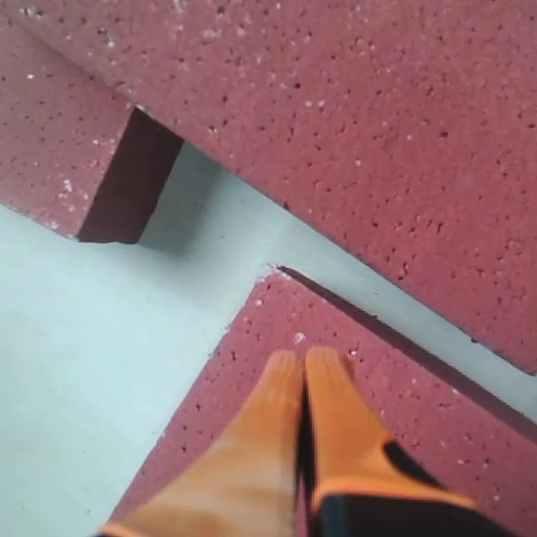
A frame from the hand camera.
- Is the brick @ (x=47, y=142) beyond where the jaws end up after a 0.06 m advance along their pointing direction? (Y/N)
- Y.
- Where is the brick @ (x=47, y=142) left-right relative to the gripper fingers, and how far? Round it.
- 0.10 m left.
